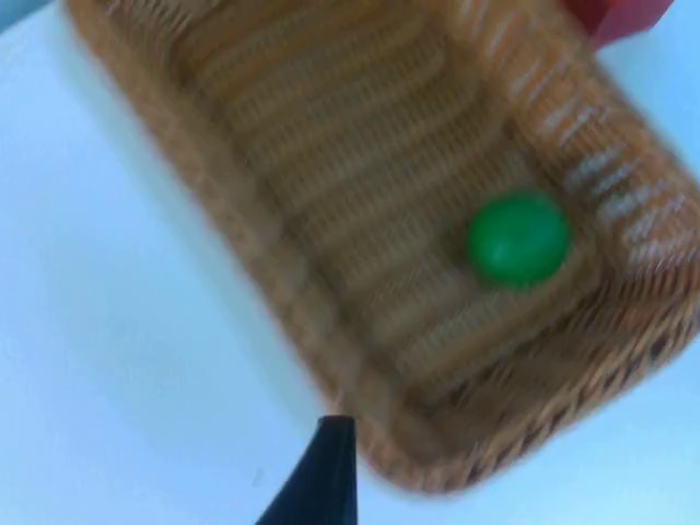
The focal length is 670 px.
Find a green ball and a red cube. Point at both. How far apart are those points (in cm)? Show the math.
Green ball: at (520, 240), depth ≈ 32.7 cm
Red cube: at (618, 16), depth ≈ 34.3 cm
Difference in the image plane ≈ 12.5 cm
Depth difference = 34.3 − 32.7 = 1.6 cm
Straight-line distance = √(difference in the image plane² + depth difference²) = √(12.5² + 1.6²) = 12.6 cm
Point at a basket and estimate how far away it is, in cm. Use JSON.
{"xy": [275, 284], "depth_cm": 27.4}
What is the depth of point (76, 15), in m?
0.30
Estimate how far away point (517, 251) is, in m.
0.33
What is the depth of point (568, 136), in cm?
32.6
